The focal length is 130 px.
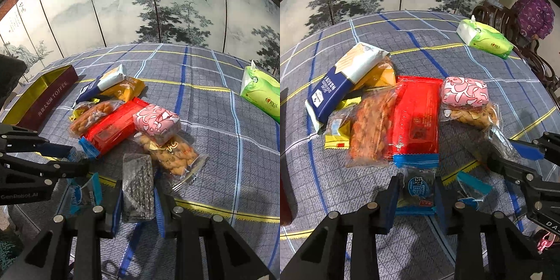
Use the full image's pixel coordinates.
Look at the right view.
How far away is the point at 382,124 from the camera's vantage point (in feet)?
0.40

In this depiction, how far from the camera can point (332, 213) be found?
6.1 cm

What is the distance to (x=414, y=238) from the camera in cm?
10.5

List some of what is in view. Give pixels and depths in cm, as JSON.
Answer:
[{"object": "red packet", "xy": [417, 125], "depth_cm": 13.3}, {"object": "small blue-edged snack packet", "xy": [418, 189], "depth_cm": 10.7}, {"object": "checked tablecloth", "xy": [315, 181], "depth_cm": 10.8}]

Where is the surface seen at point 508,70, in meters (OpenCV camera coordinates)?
(0.220, -0.177, 0.242)

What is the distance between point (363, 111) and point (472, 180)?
128 mm

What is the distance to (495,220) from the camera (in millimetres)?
58

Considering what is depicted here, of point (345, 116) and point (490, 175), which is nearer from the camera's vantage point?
point (345, 116)

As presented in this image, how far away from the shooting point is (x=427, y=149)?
0.13m

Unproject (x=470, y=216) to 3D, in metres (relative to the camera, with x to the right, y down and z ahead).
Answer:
(0.030, 0.045, 0.065)

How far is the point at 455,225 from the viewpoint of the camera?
0.205 ft

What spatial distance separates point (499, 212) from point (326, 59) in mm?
329

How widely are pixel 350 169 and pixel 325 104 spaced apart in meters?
0.08

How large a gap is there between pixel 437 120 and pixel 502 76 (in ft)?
0.71

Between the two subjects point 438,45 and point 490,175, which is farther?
point 438,45

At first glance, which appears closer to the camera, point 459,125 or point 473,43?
point 459,125

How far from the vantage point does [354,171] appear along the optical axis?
0.397ft

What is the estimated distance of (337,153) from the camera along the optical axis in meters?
0.12
